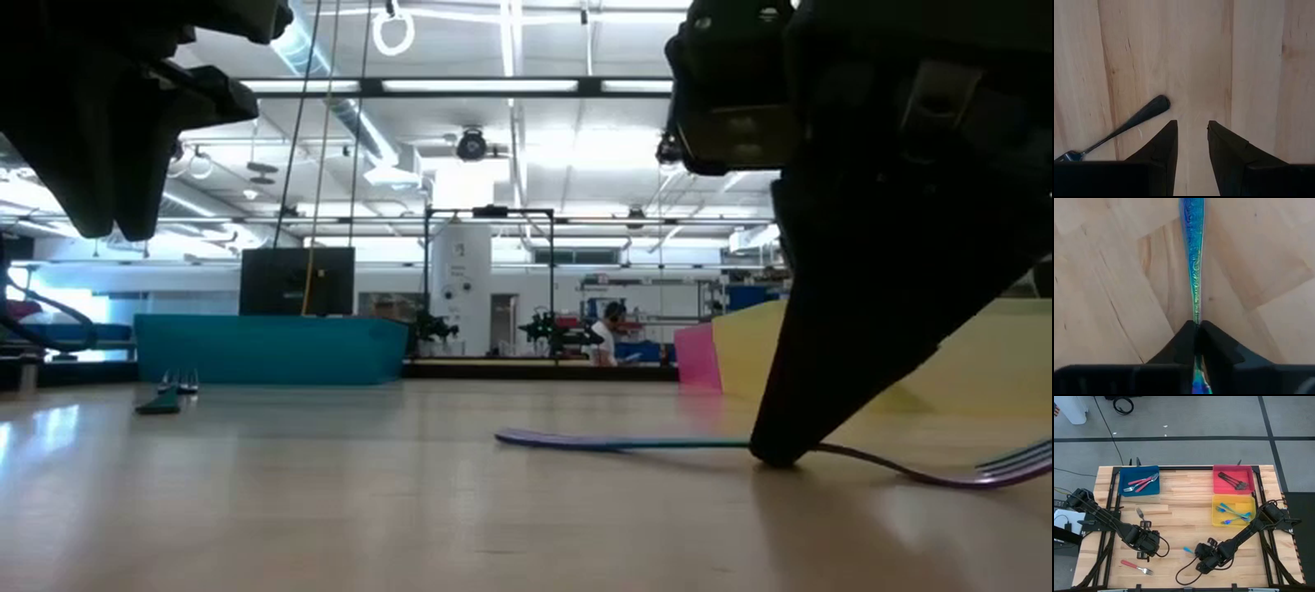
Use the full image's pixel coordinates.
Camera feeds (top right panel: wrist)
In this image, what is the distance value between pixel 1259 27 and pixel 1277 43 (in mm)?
24

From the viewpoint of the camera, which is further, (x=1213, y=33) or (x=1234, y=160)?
(x=1213, y=33)

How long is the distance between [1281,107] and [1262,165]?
150 millimetres

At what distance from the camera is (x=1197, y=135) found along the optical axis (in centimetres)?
20.2

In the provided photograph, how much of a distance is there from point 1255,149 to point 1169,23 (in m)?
0.155

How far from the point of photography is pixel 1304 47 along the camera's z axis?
6.86 inches

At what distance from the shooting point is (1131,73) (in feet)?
0.642

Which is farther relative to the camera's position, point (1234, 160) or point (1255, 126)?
point (1255, 126)

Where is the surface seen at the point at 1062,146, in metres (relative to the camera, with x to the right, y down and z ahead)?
(-0.158, 0.062, 0.222)

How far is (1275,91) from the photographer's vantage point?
185mm

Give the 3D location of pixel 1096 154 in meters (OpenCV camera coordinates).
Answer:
(-0.112, 0.072, 0.219)

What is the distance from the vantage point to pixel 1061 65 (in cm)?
20.2

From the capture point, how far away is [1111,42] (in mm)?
192

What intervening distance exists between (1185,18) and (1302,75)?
0.434 feet

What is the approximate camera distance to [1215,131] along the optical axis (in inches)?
3.60

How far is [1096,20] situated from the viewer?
18.9 cm

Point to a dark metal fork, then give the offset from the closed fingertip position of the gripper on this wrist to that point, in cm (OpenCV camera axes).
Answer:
(1122,129), offset (-8.1, 1.8, 9.8)
